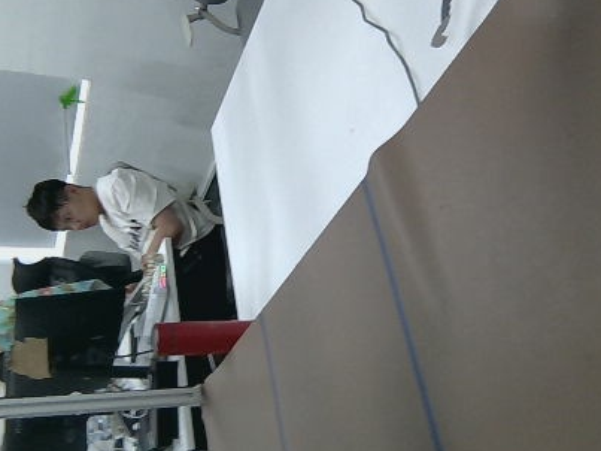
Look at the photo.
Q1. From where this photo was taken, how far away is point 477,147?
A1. Maybe 0.629 metres.

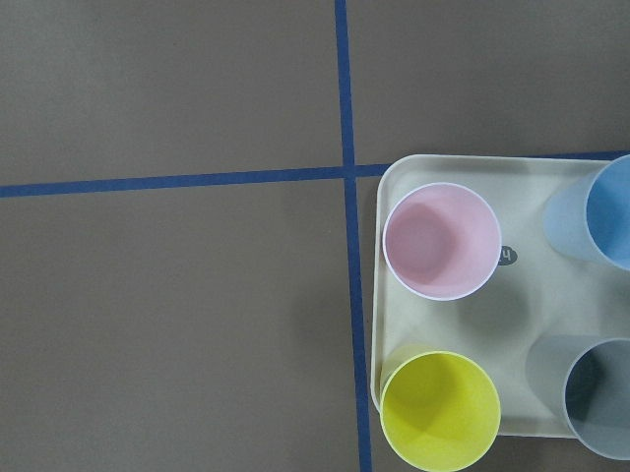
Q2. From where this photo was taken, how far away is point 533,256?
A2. Maybe 0.378 metres.

